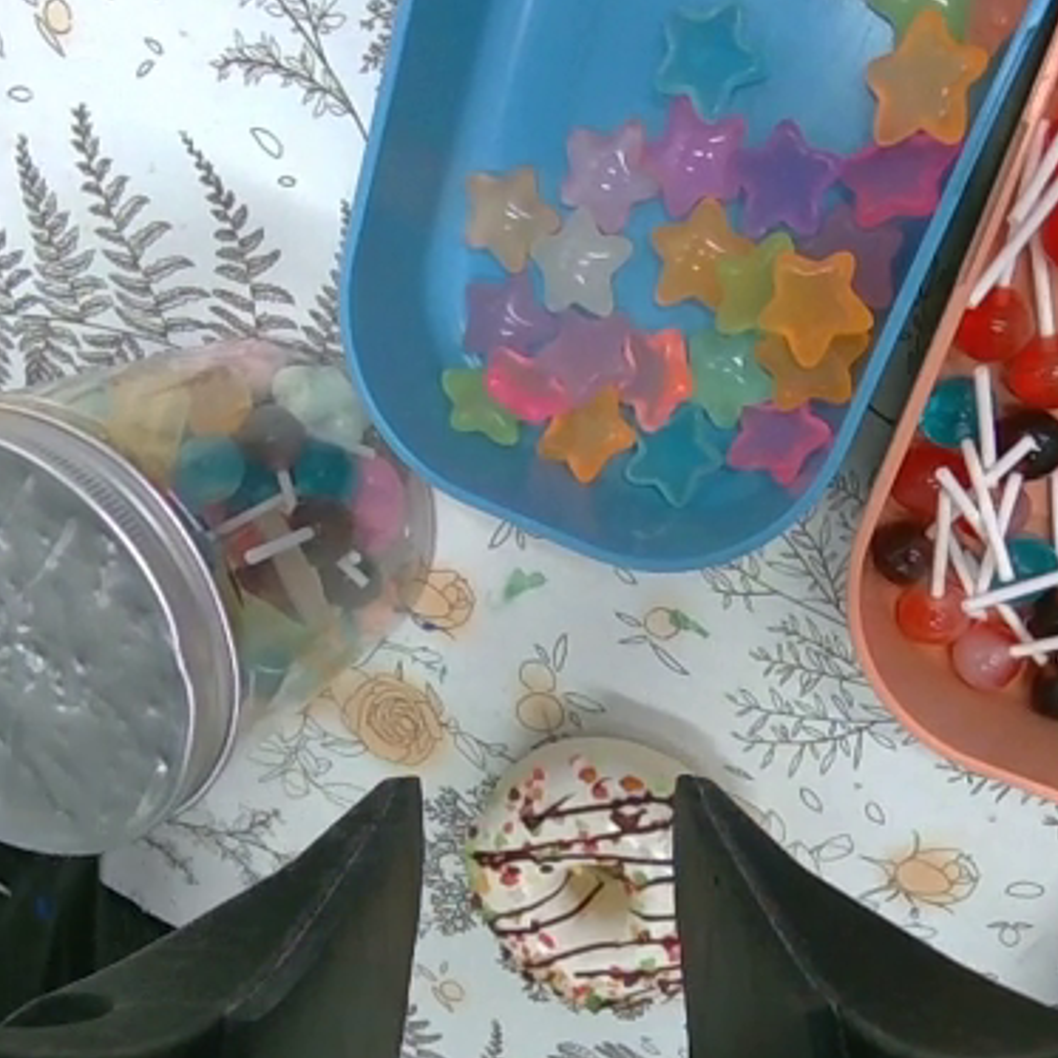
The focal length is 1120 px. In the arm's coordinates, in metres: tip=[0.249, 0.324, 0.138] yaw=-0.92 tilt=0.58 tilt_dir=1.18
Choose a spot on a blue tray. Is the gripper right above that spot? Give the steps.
Blue tray: pixel (514, 58)
Where the gripper would land: (721, 554)
Error right in the image ~ -0.045 m
Error up in the image ~ 0.102 m
Image right, in the arm's axes = (cos(yaw), sin(yaw)) = (cos(-0.92), sin(-0.92)) = (0.606, -0.796)
Image up, in the arm's axes = (-sin(yaw), cos(yaw)) = (0.796, 0.606)
Move = error right * image right + error up * image up = -0.045 * (0.606, -0.796) + 0.102 * (0.796, 0.606) = (0.054, 0.098) m
New position = tip + move = (0.249, 0.324) + (0.054, 0.098) = (0.303, 0.422) m
Length of the move = sqrt(0.054**2 + 0.098**2) = 0.112 m
Lined up (within 0.02 m)? 0.112 >= 0.02, so no
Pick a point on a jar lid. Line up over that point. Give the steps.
Jar lid: pixel (18, 605)
Where the gripper would land: (721, 554)
Error right in the image ~ -0.105 m
Error up in the image ~ 0.009 m, after correcting for the viewing angle (in raw pixels, the point is below the landing spot)
Image right, in the arm's axes = (cos(yaw), sin(yaw)) = (cos(-0.92), sin(-0.92)) = (0.606, -0.796)
Image up, in the arm's axes = (-sin(yaw), cos(yaw)) = (0.796, 0.606)
Move = error right * image right + error up * image up = -0.105 * (0.606, -0.796) + 0.009 * (0.796, 0.606) = (-0.056, 0.089) m
New position = tip + move = (0.249, 0.324) + (-0.056, 0.089) = (0.193, 0.413) m
Length of the move = sqrt((-0.056)**2 + 0.089**2) = 0.105 m
Lined up to begin with (within 0.02 m)? 0.105 >= 0.02, so no
